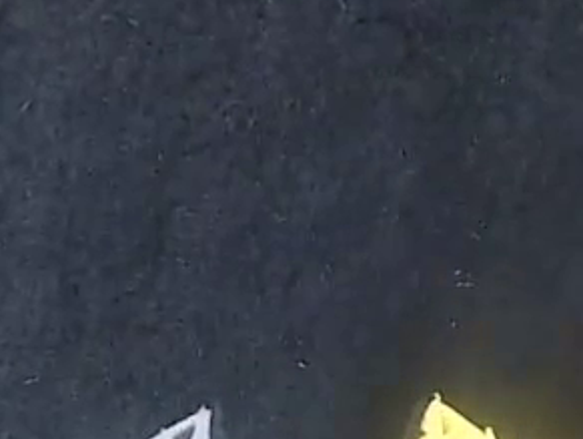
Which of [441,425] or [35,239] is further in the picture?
[35,239]

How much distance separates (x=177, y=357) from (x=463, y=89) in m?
0.076

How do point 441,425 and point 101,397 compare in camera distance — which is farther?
point 101,397

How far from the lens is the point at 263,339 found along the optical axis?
172 mm

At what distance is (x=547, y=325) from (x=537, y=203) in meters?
0.024

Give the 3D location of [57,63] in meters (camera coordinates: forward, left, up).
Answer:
(0.184, 0.046, 0.030)

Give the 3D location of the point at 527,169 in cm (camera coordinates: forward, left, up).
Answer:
(17.7, -4.6, 1.0)

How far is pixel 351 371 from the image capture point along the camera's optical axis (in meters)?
0.171

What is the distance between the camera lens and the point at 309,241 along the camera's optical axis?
0.576 ft

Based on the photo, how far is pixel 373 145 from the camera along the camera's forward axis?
0.179 meters

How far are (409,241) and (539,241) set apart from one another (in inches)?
0.98

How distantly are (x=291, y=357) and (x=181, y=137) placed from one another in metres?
0.048

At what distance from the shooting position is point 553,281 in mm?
173

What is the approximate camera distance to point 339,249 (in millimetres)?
175

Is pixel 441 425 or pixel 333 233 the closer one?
pixel 441 425

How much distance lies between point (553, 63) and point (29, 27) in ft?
0.339

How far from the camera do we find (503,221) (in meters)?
0.176

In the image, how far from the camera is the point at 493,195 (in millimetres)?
177

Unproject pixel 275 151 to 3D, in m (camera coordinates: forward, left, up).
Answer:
(0.179, 0.003, 0.013)

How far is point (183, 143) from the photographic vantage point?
18.0 cm

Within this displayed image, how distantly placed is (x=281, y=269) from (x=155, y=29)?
0.054 metres
